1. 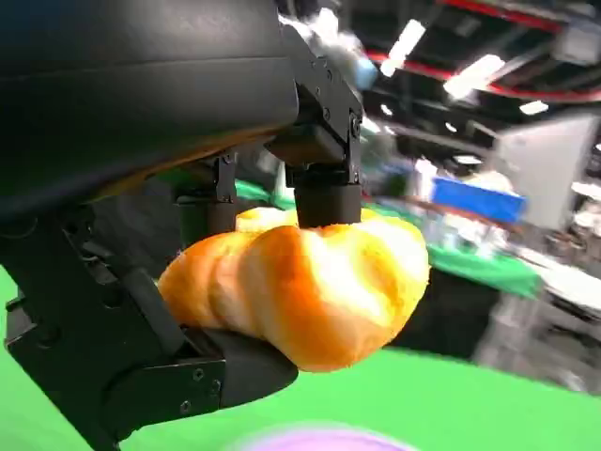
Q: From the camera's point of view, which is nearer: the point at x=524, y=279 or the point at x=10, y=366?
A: the point at x=10, y=366
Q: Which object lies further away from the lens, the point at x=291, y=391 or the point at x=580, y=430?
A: the point at x=580, y=430
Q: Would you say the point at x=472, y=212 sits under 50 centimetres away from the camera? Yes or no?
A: no
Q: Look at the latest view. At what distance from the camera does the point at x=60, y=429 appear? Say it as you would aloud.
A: twenty-two centimetres
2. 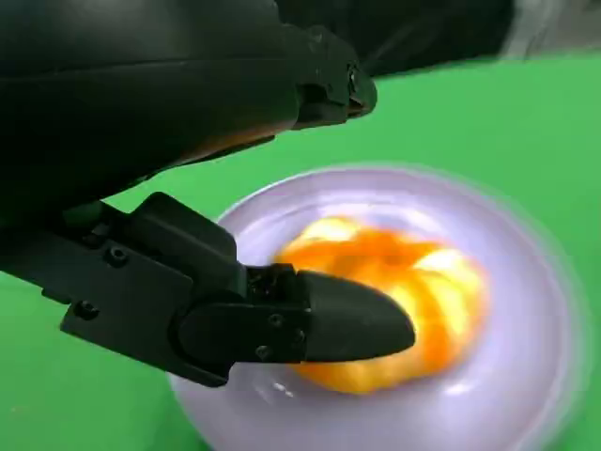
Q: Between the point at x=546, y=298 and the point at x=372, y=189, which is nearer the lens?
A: the point at x=546, y=298
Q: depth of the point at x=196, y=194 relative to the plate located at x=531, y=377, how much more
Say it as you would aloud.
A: fourteen centimetres
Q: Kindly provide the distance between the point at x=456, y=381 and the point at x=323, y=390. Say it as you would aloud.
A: six centimetres
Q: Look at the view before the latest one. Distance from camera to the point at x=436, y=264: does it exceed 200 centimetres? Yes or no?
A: no
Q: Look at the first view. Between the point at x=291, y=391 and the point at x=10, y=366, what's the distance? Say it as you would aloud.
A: twenty-one centimetres
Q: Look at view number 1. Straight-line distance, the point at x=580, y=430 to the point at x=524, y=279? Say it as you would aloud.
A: fifty-four centimetres
